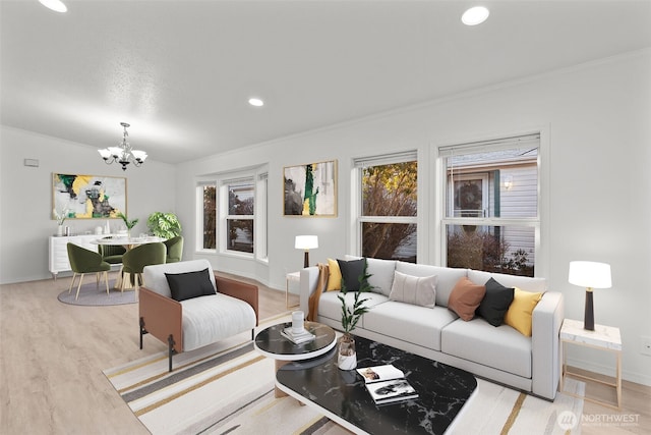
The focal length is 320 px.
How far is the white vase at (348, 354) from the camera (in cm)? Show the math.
Edge pixels: (347, 334), (347, 370)
True span ≈ 22.8 cm
Span in pixels = 370 - 334 = 36 px
Distance = focal length * true span / span in pixels = 320 * 22.8 / 36 = 202.7 cm
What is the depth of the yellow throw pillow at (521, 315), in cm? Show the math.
Edge pixels: (537, 292), (525, 336)
True span ≈ 35.8 cm
Span in pixels = sqrt((537 - 525)^2 + (336 - 292)^2) = 46 px
Distance = focal length * true span / span in pixels = 320 * 35.8 / 46 = 249.0 cm
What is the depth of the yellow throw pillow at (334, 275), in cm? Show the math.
Edge pixels: (334, 259), (333, 291)
True span ≈ 37.1 cm
Span in pixels = sqrt((334 - 333)^2 + (291 - 259)^2) = 32 px
Distance = focal length * true span / span in pixels = 320 * 37.1 / 32 = 371.0 cm
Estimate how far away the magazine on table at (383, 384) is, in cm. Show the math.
Edge pixels: (356, 369), (418, 396)
True span ≈ 38.3 cm
Span in pixels = sqrt((418 - 356)^2 + (396 - 369)^2) = 68 px
Distance = focal length * true span / span in pixels = 320 * 38.3 / 68 = 180.2 cm
